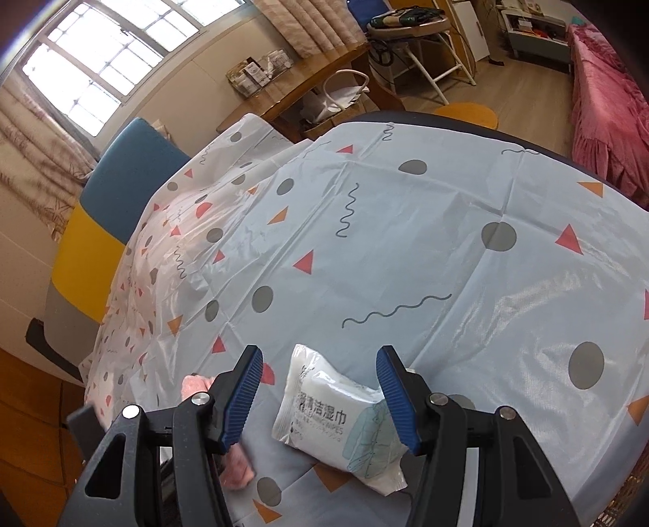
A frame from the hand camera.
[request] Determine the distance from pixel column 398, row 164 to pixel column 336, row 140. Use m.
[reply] About 0.131 m.
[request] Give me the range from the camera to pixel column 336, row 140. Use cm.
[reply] Looks like 32.6 cm.
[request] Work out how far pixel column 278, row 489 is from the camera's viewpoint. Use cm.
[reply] 16.1 cm, roughly.
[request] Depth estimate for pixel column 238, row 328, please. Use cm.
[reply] 27.1 cm, roughly.
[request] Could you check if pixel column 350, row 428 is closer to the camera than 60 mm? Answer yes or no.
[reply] No
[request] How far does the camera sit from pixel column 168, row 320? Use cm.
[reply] Pixel column 168, row 320 sits about 33.1 cm away.
